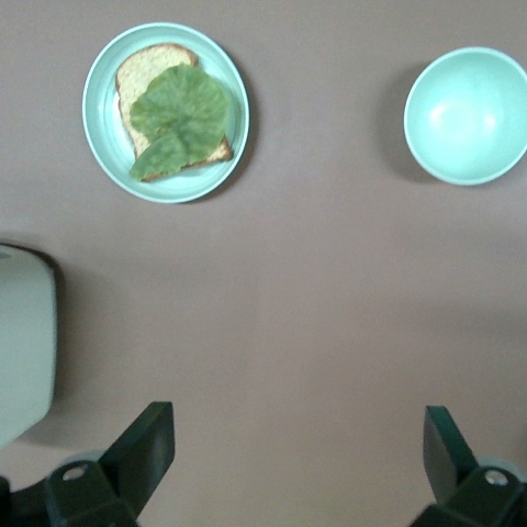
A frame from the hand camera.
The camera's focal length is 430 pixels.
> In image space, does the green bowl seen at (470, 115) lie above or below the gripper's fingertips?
Above.
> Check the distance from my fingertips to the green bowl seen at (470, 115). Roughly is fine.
~17in.
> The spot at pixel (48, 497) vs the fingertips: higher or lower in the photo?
Lower.
